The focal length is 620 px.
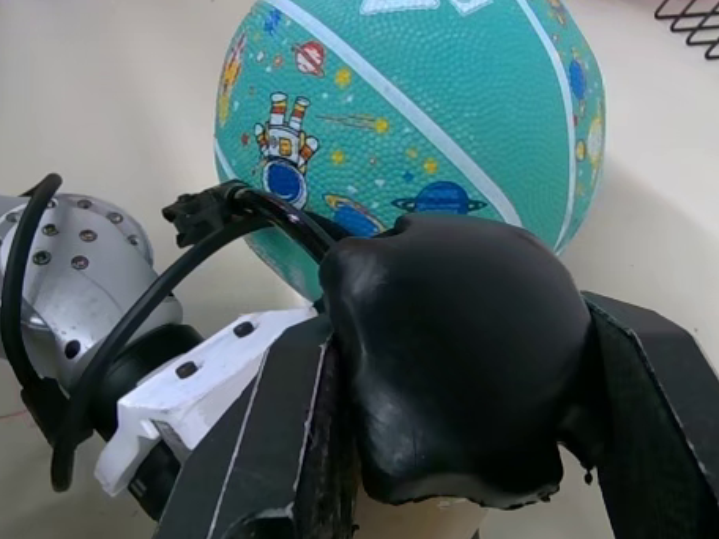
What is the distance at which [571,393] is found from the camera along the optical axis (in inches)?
3.08

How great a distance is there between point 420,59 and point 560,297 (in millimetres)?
148

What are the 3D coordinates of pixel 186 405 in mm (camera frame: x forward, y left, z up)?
(165, 46, -36)

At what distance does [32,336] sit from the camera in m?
0.221

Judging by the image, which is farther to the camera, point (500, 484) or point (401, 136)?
point (401, 136)

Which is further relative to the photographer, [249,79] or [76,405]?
[249,79]

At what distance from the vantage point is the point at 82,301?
22.1 centimetres

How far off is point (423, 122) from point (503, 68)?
35mm

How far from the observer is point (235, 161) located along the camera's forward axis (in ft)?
0.821

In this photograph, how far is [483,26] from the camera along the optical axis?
0.700 feet

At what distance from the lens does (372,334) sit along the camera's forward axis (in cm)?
7.8

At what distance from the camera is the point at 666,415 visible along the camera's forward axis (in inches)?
2.45

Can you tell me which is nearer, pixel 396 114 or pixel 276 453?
pixel 276 453

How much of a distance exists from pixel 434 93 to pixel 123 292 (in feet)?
0.432

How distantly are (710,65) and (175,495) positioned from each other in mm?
570

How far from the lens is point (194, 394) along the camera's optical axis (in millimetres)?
168

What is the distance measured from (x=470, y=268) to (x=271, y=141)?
0.163 m

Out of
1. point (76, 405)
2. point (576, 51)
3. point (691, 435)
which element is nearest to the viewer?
point (691, 435)

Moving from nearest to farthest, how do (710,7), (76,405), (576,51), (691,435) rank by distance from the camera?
1. (691,435)
2. (76,405)
3. (576,51)
4. (710,7)

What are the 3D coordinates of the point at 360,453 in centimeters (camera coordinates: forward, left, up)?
(7.7, 0.0, -2.3)

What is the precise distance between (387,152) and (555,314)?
0.467ft

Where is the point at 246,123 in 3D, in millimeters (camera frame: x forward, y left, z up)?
(239, 43, 55)

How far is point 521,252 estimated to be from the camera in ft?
0.288
